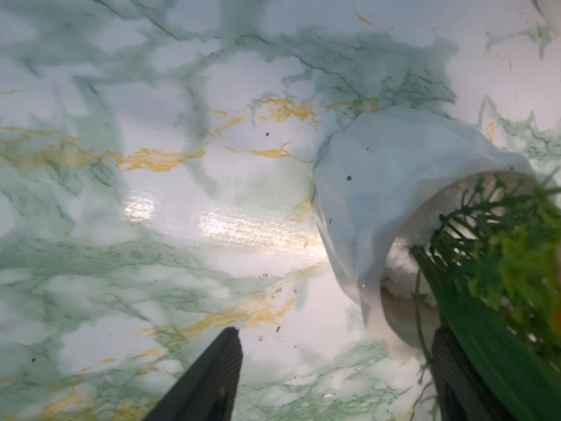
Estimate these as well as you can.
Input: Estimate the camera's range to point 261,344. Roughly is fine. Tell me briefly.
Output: 21 cm or so.
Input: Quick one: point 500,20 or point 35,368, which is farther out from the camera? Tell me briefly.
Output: point 35,368
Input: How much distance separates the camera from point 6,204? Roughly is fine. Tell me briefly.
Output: Maybe 16 cm.
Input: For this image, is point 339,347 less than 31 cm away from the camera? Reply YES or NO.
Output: YES
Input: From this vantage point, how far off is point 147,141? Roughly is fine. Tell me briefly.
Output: Approximately 15 cm.
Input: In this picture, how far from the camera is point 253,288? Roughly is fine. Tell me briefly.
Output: It's roughly 19 cm from the lens.
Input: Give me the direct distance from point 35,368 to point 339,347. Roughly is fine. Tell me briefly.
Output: approx 18 cm
